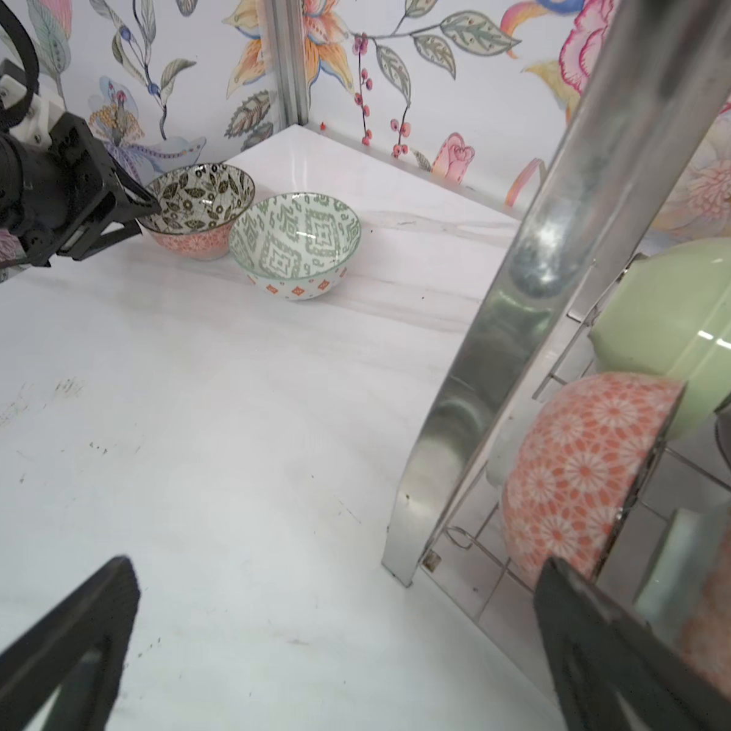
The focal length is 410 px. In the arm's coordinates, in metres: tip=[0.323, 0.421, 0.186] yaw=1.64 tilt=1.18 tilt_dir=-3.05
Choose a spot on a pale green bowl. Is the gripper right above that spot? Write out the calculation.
Pale green bowl: at (699, 317)
Spot straight below the gripper: (343, 663)
Offset right in the image: about 0.179 m
Offset up in the image: about 0.116 m
Image right, in the arm's axes = (cos(yaw), sin(yaw)) = (cos(1.64), sin(1.64)) = (-0.069, 0.998)
Image up, in the arm's axes = (-sin(yaw), cos(yaw)) = (-0.998, -0.069)
Move = offset right * image right + offset up * image up = 0.179 * (-0.069, 0.998) + 0.116 * (-0.998, -0.069) = (-0.128, 0.171) m
Goal = tip + move = (0.323, 0.421) + (-0.128, 0.171) = (0.195, 0.592) m
Length of the move = sqrt((-0.128)^2 + 0.171^2) = 0.214 m
Lined up (within 0.02 m)? 0.214 >= 0.02, so no
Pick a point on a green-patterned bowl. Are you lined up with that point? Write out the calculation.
Green-patterned bowl: at (297, 244)
Spot straight below the gripper: (343, 663)
Offset right in the image: about -0.039 m
Offset up in the image: about 0.324 m
Image right, in the arm's axes = (cos(yaw), sin(yaw)) = (cos(1.64), sin(1.64)) = (-0.069, 0.998)
Image up, in the arm's axes = (-sin(yaw), cos(yaw)) = (-0.998, -0.069)
Move = offset right * image right + offset up * image up = -0.039 * (-0.069, 0.998) + 0.324 * (-0.998, -0.069) = (-0.321, -0.061) m
Goal = tip + move = (0.323, 0.421) + (-0.321, -0.061) = (0.002, 0.360) m
Length of the move = sqrt((-0.321)^2 + (-0.061)^2) = 0.327 m
Lined up (within 0.02 m)? 0.327 >= 0.02, so no
